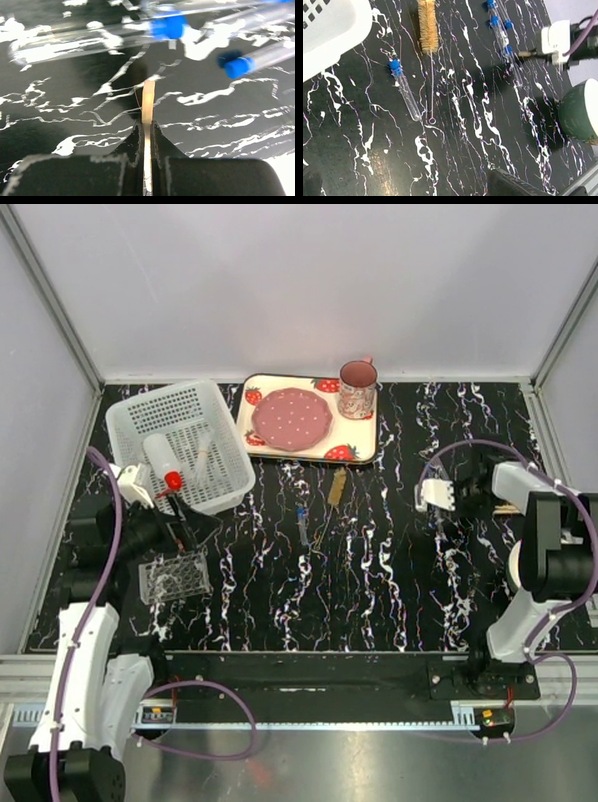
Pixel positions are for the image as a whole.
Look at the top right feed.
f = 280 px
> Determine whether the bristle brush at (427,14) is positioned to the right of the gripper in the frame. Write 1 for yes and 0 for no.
1
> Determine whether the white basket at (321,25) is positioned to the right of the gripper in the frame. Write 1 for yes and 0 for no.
0
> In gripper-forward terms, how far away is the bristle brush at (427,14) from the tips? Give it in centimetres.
around 34 centimetres
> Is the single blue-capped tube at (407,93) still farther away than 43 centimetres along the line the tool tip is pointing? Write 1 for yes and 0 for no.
0
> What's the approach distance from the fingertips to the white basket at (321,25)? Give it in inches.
around 7 inches
